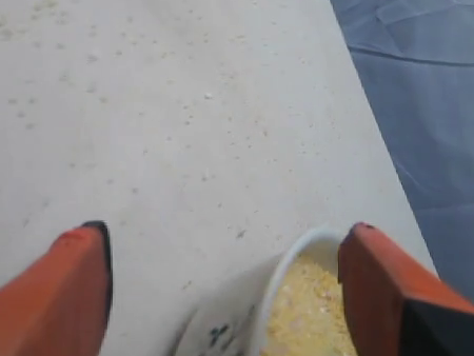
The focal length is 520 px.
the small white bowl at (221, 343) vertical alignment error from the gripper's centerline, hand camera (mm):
43 down
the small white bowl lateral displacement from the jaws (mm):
3 to the left
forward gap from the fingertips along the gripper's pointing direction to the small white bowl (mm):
20
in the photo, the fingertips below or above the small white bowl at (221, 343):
above
